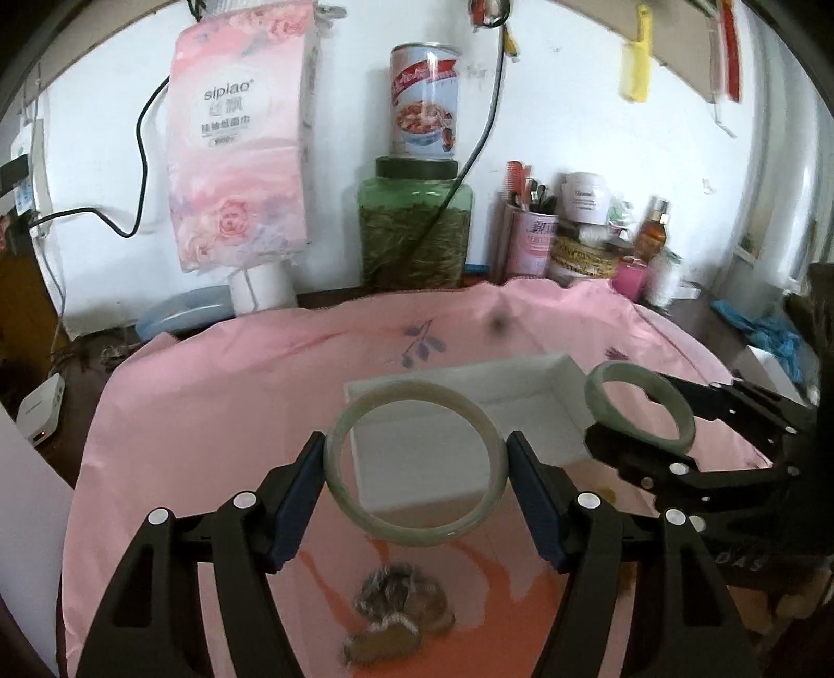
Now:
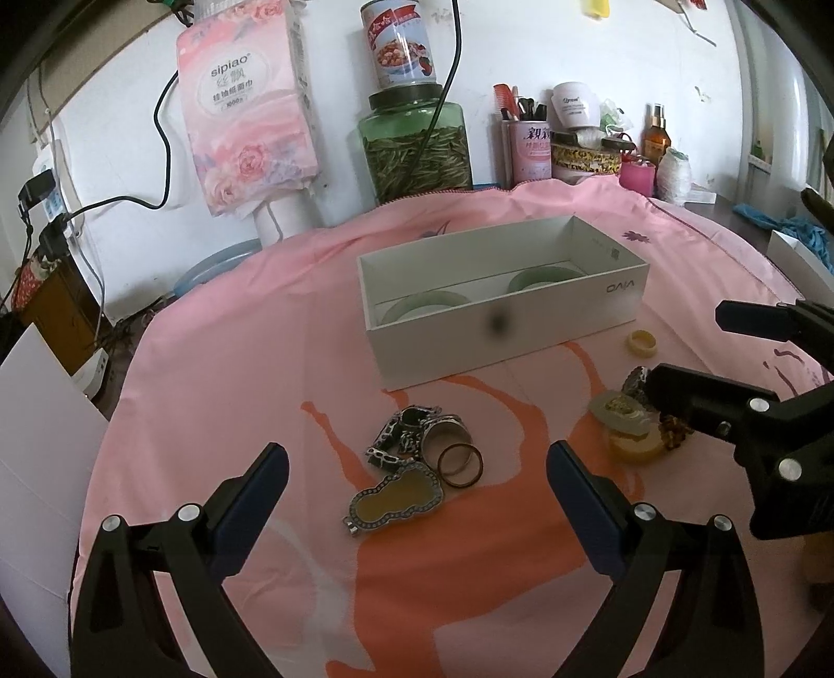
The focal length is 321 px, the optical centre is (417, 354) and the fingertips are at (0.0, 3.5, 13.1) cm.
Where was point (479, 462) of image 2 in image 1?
[452, 618]
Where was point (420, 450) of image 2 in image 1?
[404, 608]
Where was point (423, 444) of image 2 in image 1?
[406, 605]
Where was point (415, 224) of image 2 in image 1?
[400, 324]
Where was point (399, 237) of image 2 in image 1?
[381, 335]
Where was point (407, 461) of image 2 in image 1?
[392, 613]
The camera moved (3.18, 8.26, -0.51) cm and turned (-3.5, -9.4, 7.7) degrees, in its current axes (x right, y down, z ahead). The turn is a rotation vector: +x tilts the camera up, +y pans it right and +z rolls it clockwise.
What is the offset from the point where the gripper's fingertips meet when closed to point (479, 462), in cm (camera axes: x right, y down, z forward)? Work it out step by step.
In image 1: (452, 618)
Lens distortion: too large to triangulate
Estimated depth ≈ 14.6 cm
Right of the camera ≈ 3.0 cm
Down from the camera ≈ 5.2 cm
From the fingertips = (right, down, depth) - fingertips = (3.0, 5.2, 14.6) - (0.0, 3.5, 13.1) = (3.0, 1.7, 1.5) cm
Between the fingers? no
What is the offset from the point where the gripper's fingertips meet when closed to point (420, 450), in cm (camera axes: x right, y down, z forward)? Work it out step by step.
In image 1: (404, 608)
Lens distortion: too large to triangulate
Estimated depth ≈ 14.7 cm
Right of the camera ≈ 0.1 cm
Down from the camera ≈ 4.6 cm
From the fingertips = (right, down, depth) - fingertips = (0.1, 4.6, 14.7) - (0.0, 3.5, 13.1) = (0.1, 1.1, 1.6) cm
Between the fingers? maybe
